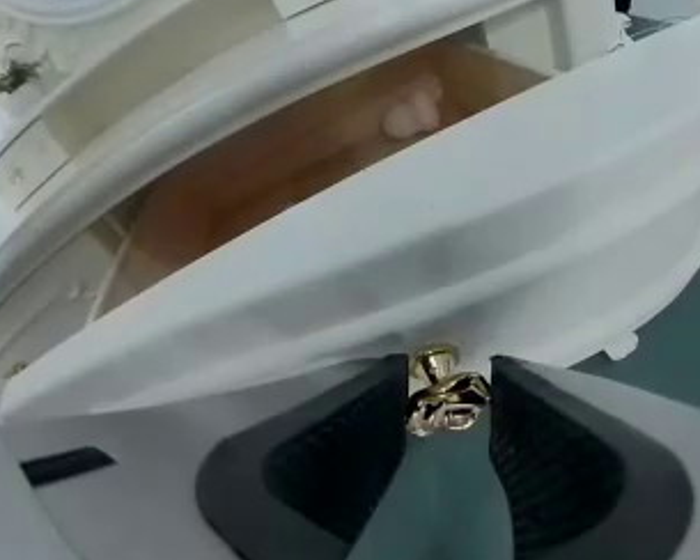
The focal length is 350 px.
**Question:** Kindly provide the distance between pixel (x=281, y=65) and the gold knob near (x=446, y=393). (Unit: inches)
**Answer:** Approx. 6.9 inches.

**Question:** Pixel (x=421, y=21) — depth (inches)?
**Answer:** Approx. 5.9 inches.

